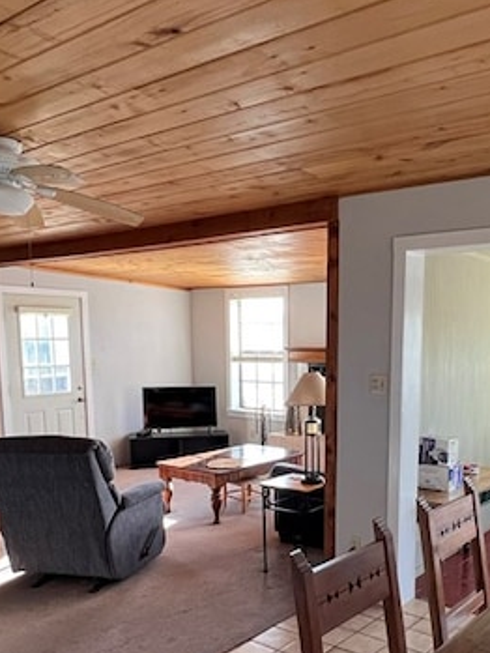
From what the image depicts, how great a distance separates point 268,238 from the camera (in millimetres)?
4791

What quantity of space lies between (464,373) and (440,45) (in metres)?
3.27

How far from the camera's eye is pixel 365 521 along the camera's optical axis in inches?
137

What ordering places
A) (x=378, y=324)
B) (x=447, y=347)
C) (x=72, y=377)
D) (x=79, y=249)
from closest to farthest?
(x=378, y=324) < (x=447, y=347) < (x=79, y=249) < (x=72, y=377)

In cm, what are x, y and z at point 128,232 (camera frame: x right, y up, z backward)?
(-82, 61, -496)

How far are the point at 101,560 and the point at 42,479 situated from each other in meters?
0.60

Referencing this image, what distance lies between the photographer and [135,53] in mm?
1979

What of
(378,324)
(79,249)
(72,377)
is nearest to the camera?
(378,324)

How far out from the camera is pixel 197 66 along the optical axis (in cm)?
204

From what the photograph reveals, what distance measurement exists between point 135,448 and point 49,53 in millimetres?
6332

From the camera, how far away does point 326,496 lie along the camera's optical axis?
3682 millimetres

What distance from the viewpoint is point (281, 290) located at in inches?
312

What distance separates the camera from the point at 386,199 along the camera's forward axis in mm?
3451

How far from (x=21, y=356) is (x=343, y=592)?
622cm

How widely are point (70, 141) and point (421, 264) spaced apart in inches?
71.8

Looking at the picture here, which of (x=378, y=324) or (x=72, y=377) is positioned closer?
(x=378, y=324)

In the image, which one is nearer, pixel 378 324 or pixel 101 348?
pixel 378 324

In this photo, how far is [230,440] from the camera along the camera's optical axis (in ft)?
27.0

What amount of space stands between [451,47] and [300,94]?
54 centimetres

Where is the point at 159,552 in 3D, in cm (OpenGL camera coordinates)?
(-58, -164, -429)

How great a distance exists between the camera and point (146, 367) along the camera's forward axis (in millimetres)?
8271

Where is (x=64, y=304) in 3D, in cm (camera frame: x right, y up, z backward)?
(-197, 13, -753)
